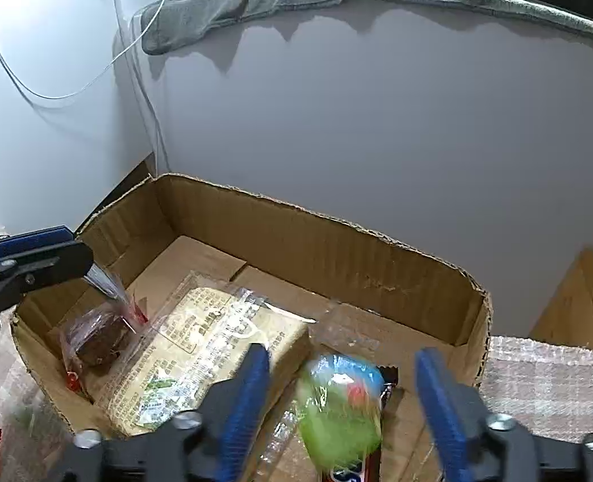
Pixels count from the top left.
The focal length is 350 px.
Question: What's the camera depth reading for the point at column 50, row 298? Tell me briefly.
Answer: It's roughly 0.206 m from the lens.

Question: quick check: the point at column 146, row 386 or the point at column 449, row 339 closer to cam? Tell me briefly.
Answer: I'd say the point at column 146, row 386.

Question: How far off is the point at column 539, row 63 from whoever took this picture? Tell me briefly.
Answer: Close to 0.381 m.

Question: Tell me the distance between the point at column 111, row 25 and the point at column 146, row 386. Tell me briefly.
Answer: approx 0.683 m

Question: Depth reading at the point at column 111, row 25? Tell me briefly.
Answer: About 0.524 m from the camera.

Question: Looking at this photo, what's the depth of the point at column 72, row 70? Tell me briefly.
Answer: That's 0.478 m.

